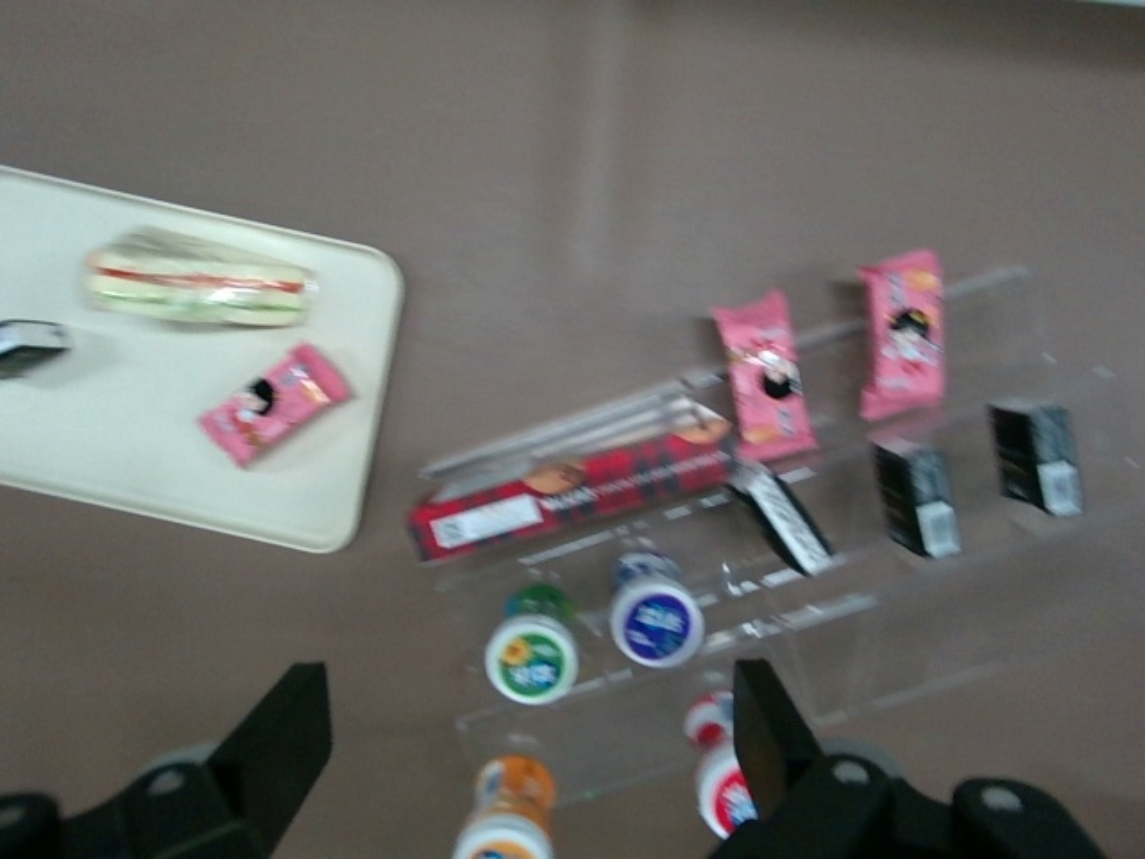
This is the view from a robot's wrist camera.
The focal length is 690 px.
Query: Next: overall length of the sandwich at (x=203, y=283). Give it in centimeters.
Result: 17.8 centimeters.
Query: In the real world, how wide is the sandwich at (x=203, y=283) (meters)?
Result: 0.071 meters.
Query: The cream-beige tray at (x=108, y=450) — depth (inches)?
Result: 23.6 inches.
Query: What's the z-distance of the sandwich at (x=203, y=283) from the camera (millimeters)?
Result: 572 millimeters.
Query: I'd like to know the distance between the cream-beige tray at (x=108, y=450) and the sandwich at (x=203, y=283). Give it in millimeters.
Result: 174 millimeters.
